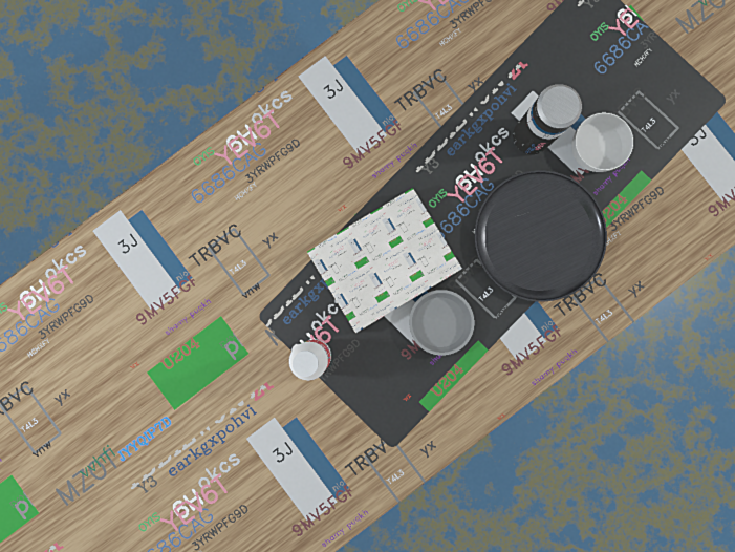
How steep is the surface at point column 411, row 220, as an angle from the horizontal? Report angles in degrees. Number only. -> 0
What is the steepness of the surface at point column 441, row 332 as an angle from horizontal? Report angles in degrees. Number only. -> 0
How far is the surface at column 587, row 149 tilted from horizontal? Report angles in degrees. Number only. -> 0
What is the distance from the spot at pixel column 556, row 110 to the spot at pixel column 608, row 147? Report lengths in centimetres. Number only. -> 17
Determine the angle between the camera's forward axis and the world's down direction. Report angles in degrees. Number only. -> 3
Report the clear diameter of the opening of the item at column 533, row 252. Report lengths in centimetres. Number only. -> 17
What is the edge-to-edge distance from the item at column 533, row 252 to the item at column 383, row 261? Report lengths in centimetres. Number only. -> 3
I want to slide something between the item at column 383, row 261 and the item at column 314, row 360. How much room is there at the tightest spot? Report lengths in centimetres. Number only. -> 4
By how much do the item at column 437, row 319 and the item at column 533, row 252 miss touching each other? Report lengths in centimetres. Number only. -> 5
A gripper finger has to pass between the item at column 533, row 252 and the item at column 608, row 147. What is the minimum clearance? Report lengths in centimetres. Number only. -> 2
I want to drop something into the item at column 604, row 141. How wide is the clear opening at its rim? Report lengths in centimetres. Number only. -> 8
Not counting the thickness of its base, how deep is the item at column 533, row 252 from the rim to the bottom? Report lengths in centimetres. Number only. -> 1
